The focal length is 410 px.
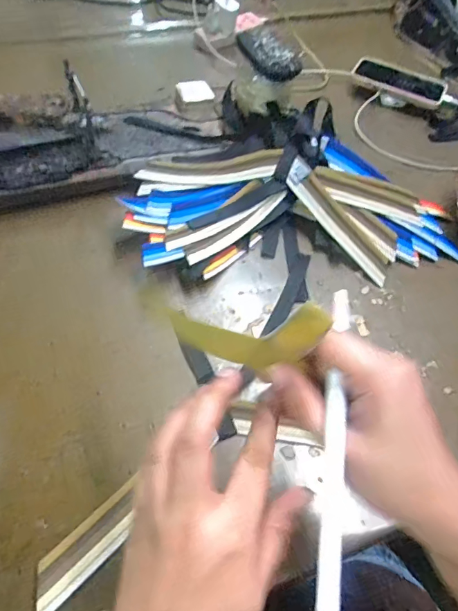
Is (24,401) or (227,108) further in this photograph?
(227,108)

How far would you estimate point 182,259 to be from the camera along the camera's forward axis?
1.434 feet

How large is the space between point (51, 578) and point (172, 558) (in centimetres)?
15.7

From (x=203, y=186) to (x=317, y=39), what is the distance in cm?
88.8

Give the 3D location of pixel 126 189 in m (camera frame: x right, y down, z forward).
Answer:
(-0.123, -0.140, 0.499)

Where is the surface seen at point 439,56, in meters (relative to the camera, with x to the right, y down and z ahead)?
(0.405, -0.479, 0.794)

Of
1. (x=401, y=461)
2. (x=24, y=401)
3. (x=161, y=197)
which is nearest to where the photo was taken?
(x=401, y=461)

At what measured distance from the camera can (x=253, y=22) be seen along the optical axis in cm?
81.2

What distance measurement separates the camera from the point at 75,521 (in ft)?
1.030

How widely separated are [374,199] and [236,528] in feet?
1.402

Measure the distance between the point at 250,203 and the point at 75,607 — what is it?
1.355 feet

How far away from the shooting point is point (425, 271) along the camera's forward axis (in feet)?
1.611

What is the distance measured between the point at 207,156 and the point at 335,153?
0.162 meters

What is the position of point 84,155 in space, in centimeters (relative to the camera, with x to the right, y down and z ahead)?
(-17.1, -17.8, 49.0)

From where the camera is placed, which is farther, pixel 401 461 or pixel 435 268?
pixel 435 268

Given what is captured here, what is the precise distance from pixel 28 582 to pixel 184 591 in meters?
0.173

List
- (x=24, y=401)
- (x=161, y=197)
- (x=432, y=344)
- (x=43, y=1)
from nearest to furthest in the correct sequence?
(x=24, y=401) < (x=432, y=344) < (x=161, y=197) < (x=43, y=1)

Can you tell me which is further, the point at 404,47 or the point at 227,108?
the point at 404,47

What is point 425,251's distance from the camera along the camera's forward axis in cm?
49.8

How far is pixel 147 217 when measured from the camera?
1.517 feet

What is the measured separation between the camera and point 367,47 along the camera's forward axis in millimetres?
1033

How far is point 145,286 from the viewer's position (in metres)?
0.442

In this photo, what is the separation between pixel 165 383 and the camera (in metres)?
0.375
